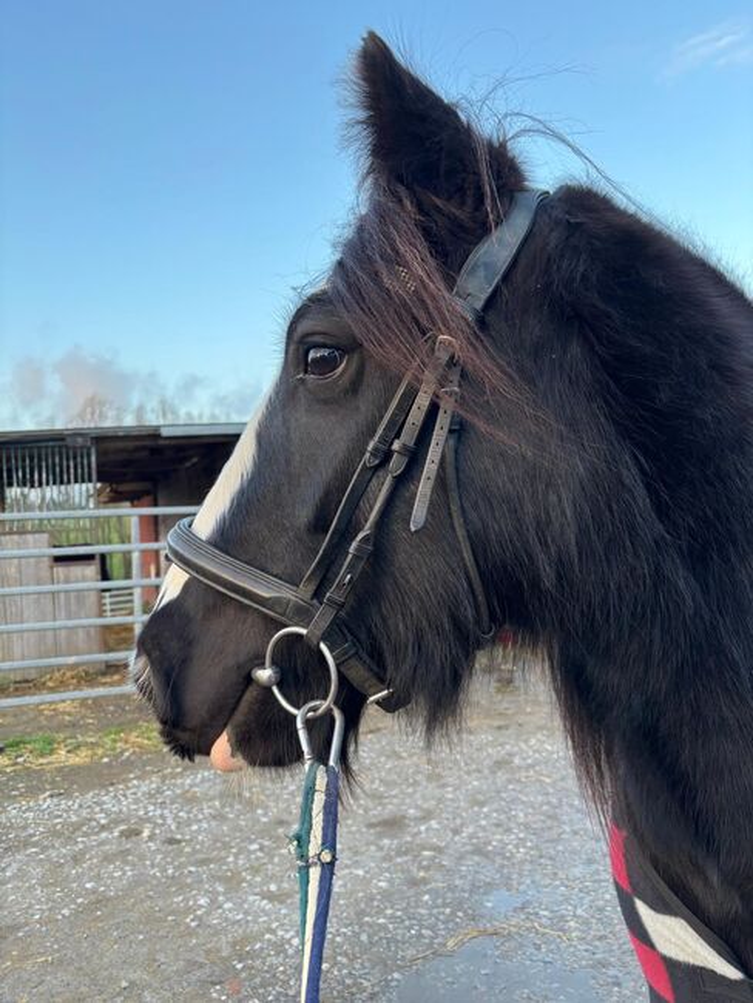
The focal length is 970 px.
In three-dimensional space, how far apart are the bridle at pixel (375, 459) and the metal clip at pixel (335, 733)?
About 0.236 m, straight-line.
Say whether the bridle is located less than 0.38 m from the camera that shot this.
nope
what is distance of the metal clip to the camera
I'd say 0.812 m.
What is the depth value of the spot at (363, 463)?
It's 0.764 m away.
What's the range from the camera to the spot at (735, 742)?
0.733 m or so.
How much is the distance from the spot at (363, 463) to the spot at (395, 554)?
Around 0.077 m, point to point.
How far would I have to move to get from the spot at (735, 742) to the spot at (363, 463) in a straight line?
About 0.354 m apart.
